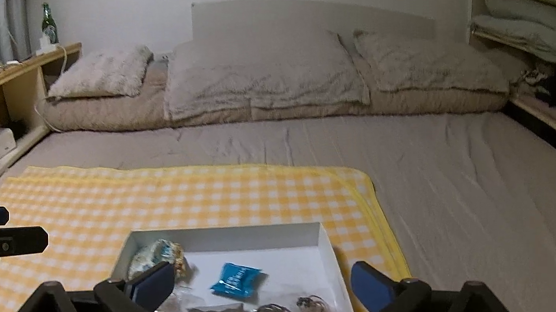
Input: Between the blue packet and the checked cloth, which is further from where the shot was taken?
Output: checked cloth
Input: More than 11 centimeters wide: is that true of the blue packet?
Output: no
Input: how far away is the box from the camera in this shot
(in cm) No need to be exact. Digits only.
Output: 42
